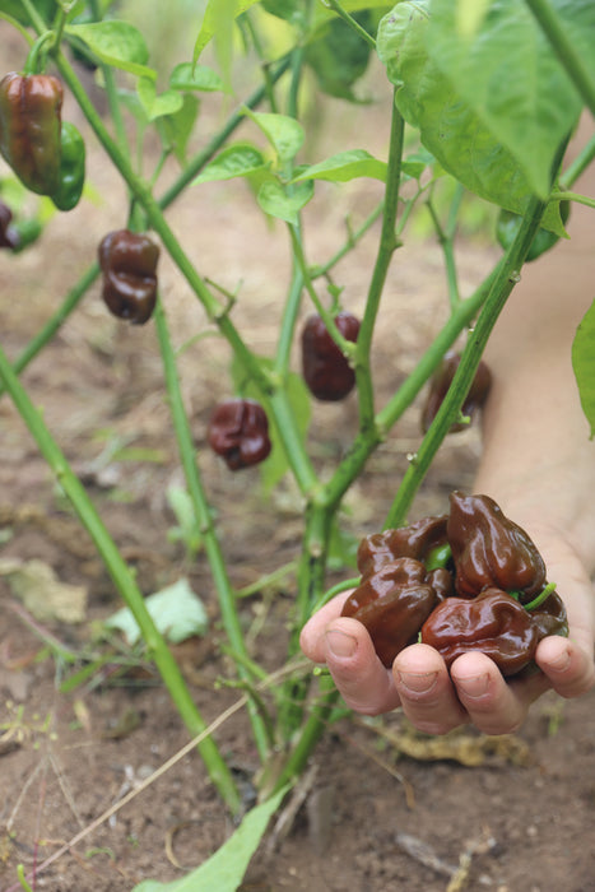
**Could you estimate how far the chocolate habanero pepper at (x=483, y=630) is from the camera?**
0.527 m.

**How long is the chocolate habanero pepper at (x=483, y=630)?**
0.046 m.

**Planning a pinch grasp on the plant stem at (x=204, y=521): how wide is it?**
0.007 m.

**Does a 0.02 m opening suffice to grasp the green leaf at (x=166, y=614) across its width?**
No.

**Depth estimate for the unripe green pepper at (x=70, y=168), please.**
0.622 m.

**Distance from the green leaf at (x=166, y=614) to the chocolate habanero pepper at (x=483, y=630)?**
0.314 m.

